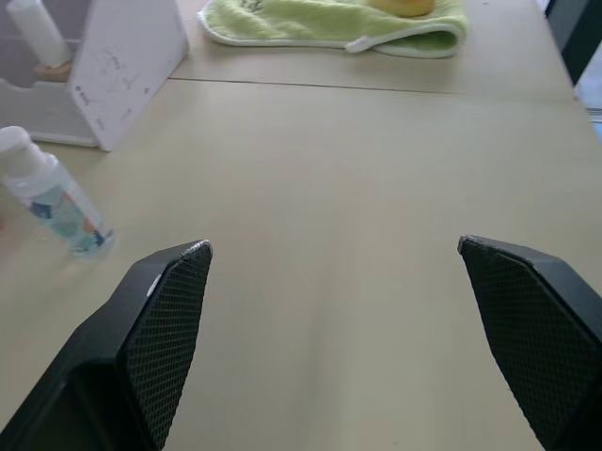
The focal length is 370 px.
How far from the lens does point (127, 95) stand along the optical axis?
0.35 m

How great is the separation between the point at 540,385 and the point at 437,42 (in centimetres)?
41.3

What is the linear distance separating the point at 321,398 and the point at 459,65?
14.16 inches

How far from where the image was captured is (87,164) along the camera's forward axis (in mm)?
330

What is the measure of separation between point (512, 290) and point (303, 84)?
1.150ft

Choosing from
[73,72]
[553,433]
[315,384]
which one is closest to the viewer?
[553,433]

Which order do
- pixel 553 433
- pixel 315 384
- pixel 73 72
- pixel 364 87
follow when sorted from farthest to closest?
1. pixel 364 87
2. pixel 73 72
3. pixel 315 384
4. pixel 553 433

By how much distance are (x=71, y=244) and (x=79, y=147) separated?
13.7cm

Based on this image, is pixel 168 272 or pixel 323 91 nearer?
pixel 168 272

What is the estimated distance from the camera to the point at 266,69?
407mm

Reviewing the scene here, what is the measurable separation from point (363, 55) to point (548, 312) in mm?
401

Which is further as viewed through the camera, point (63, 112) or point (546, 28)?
point (546, 28)

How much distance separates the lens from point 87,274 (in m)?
0.26

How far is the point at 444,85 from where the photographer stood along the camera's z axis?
1.210ft

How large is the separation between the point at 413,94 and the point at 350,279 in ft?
0.72

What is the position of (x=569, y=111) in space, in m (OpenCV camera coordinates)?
(0.247, -0.102, 0.336)

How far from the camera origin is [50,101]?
30.8cm

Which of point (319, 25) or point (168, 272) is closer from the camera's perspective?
point (168, 272)

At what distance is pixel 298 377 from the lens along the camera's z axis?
8.09 inches

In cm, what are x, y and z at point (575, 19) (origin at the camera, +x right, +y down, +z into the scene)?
(59.9, -44.4, 79.9)

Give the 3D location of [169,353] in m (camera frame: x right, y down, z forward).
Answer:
(-0.025, 0.025, 0.070)

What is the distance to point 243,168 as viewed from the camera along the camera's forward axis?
0.31 m

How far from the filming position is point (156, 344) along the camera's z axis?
2.57 inches
